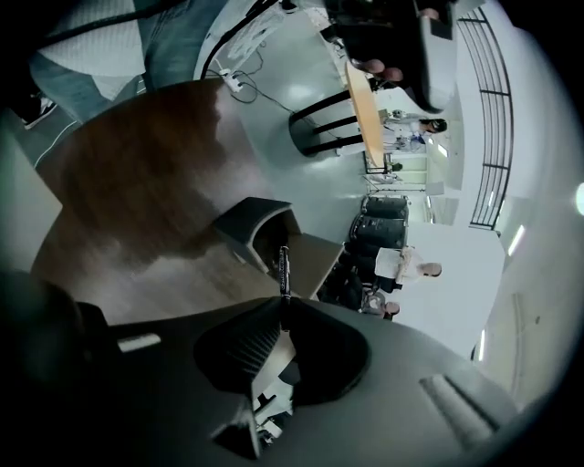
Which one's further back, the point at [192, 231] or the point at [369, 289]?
Farther: the point at [369, 289]
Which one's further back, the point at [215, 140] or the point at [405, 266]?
Farther: the point at [405, 266]
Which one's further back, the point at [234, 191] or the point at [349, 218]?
Farther: the point at [349, 218]
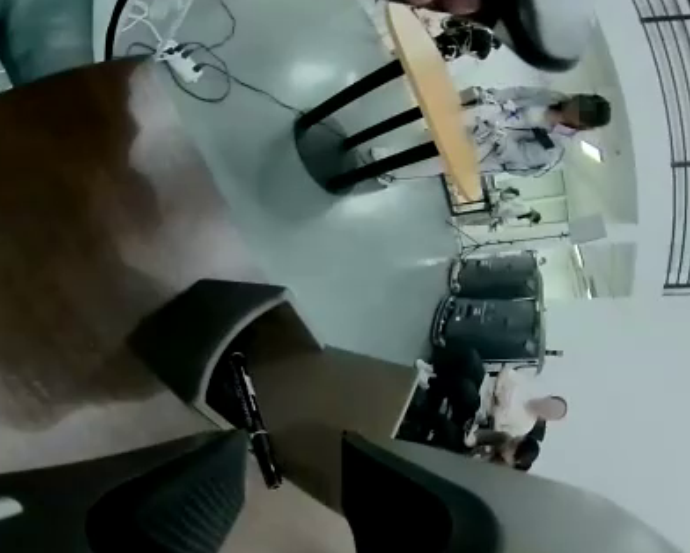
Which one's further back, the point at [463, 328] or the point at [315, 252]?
Farther: the point at [463, 328]
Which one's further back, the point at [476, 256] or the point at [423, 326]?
Farther: the point at [476, 256]
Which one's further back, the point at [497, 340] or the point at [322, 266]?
Farther: the point at [497, 340]
